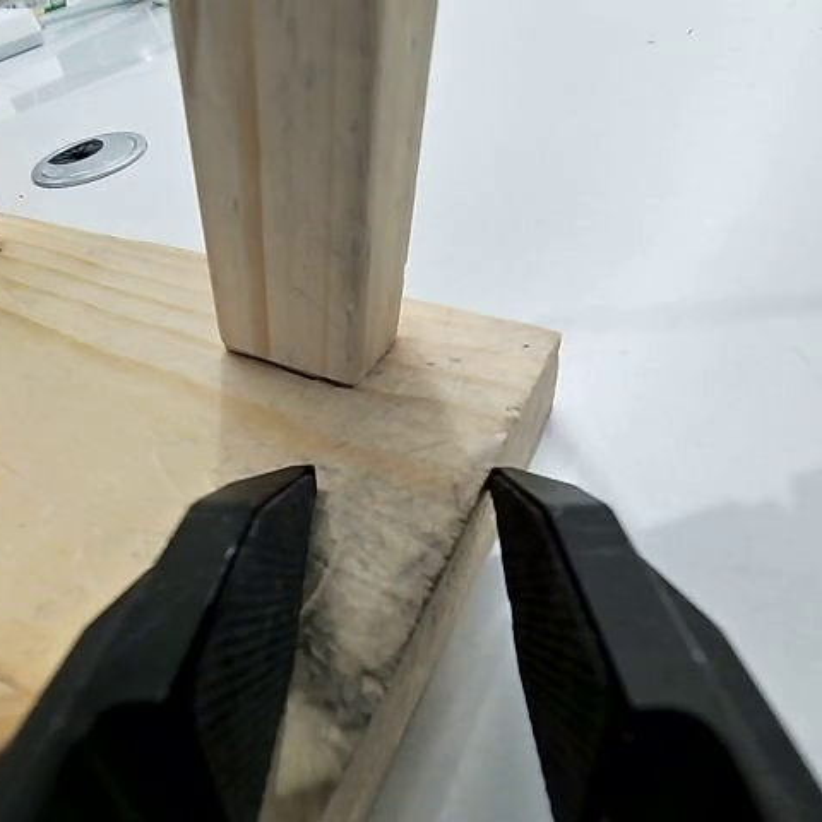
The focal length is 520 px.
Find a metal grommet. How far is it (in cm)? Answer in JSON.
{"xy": [88, 158], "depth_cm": 28.1}
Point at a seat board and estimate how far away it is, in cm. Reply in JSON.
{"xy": [403, 413], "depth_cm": 11.5}
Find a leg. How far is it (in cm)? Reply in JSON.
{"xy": [303, 172], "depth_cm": 9.5}
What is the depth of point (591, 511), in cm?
7.1
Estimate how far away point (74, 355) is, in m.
0.137
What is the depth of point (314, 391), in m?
0.122
